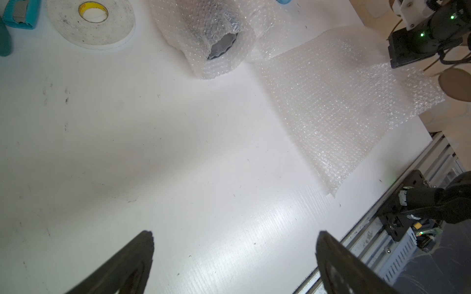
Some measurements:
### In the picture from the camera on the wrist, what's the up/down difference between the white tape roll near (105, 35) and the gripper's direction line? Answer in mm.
119 mm up

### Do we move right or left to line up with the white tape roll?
left

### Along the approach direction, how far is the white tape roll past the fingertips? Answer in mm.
262 mm

